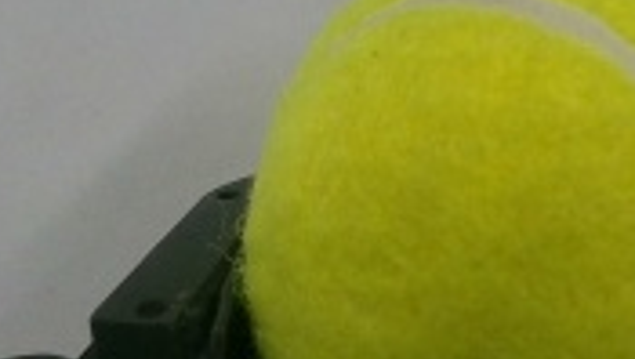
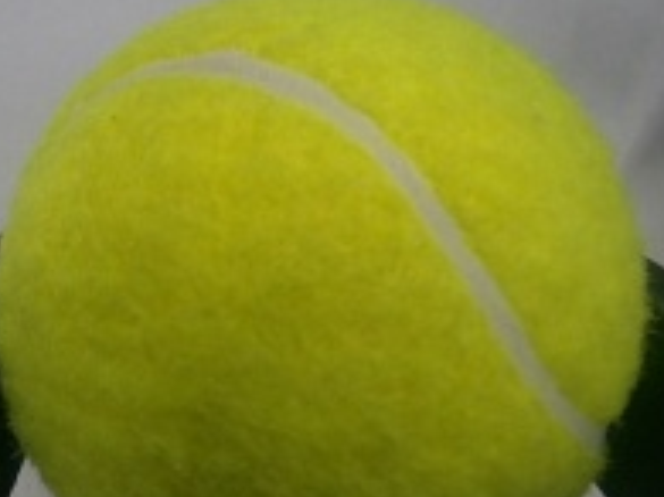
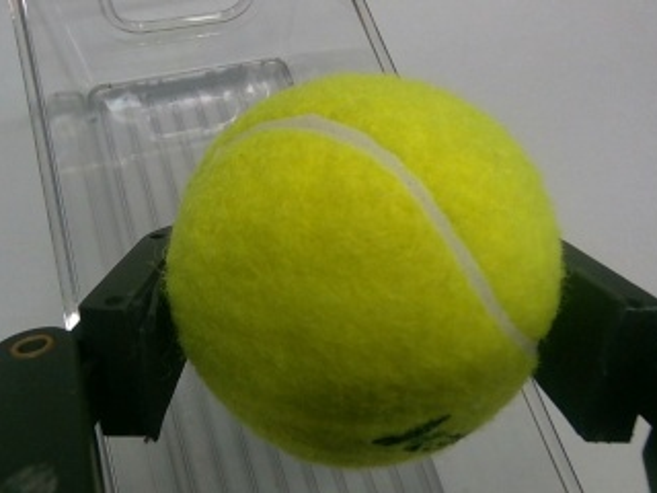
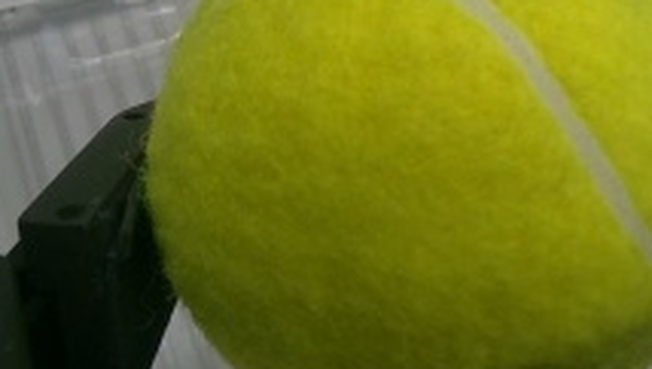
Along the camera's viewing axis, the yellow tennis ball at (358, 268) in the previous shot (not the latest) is 4.6 centimetres out.
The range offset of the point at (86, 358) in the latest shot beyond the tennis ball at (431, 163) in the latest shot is 2.9 centimetres.
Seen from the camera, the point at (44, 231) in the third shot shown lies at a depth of 17.9 centimetres.
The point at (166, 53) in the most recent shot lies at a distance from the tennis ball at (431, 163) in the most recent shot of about 21.1 centimetres.
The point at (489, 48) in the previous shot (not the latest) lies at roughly 25.1 centimetres from the camera.
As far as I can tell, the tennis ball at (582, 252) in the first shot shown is 4.2 centimetres from the camera.
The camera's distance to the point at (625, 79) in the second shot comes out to 26.6 centimetres.
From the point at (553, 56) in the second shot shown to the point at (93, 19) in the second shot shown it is 15.0 centimetres.
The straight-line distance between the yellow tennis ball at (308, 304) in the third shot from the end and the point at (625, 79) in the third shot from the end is 24.9 centimetres.
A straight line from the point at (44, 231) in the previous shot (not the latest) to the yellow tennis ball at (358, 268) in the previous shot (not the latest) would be 18.1 centimetres long.
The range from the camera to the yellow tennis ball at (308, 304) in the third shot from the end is 4.4 centimetres.
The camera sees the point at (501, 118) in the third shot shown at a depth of 23.8 centimetres.
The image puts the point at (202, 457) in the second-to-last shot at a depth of 16.5 centimetres.
